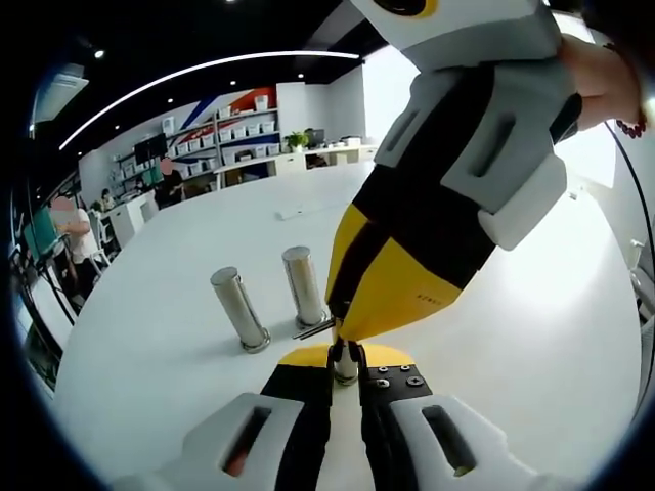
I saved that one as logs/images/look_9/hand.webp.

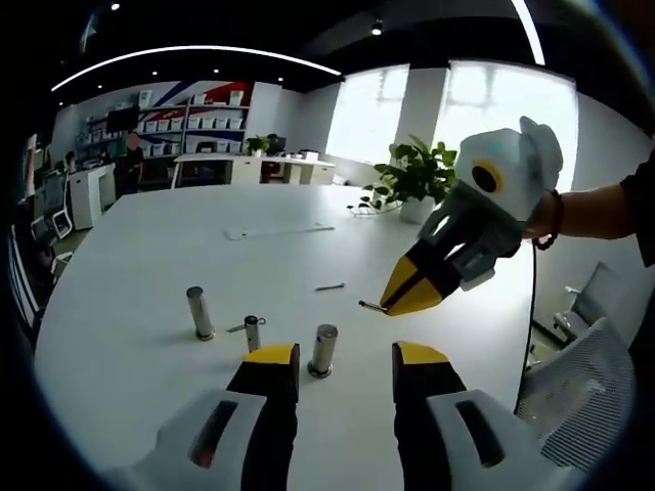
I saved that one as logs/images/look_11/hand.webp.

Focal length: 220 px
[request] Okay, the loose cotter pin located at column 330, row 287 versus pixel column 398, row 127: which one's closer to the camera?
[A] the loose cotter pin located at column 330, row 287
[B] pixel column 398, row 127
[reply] A
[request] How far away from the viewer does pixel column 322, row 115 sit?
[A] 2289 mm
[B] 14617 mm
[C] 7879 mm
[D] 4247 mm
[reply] D
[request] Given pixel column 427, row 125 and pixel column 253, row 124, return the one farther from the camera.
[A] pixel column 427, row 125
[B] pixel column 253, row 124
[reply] B
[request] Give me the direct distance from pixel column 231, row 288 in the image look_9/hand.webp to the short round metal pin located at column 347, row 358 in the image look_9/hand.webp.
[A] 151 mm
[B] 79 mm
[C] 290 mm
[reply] B
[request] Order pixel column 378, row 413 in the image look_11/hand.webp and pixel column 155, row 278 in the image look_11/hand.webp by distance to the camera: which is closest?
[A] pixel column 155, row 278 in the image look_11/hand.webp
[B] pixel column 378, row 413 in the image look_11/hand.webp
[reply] B
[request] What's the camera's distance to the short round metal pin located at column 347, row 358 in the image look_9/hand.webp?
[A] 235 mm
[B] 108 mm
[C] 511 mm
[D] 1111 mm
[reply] B
